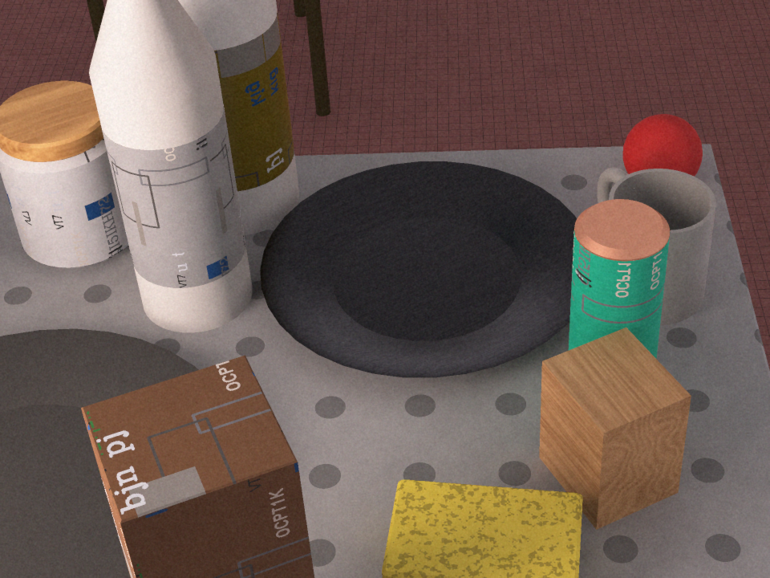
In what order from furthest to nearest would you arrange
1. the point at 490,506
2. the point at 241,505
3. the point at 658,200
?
the point at 658,200
the point at 490,506
the point at 241,505

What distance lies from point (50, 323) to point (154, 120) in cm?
19.9

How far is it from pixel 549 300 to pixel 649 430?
0.589 feet

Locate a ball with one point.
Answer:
(662, 145)

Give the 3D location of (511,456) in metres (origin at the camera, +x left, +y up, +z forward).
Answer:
(-0.076, -0.100, 0.815)

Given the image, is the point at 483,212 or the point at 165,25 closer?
the point at 165,25

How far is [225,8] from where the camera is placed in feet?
2.85

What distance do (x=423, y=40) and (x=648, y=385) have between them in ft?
6.97

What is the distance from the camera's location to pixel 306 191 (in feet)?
3.35

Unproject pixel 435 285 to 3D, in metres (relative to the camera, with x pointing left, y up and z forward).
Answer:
(-0.034, 0.002, 0.929)

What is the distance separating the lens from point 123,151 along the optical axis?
0.82 metres

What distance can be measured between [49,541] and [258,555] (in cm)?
24.0

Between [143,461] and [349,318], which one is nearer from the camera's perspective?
[143,461]

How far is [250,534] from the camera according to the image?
0.58 metres

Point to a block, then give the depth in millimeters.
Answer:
[613,426], 720 millimeters

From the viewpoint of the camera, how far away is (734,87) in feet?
8.53

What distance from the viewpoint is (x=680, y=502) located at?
0.78m

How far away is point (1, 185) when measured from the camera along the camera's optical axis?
104.9 centimetres

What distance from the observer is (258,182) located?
3.155 ft
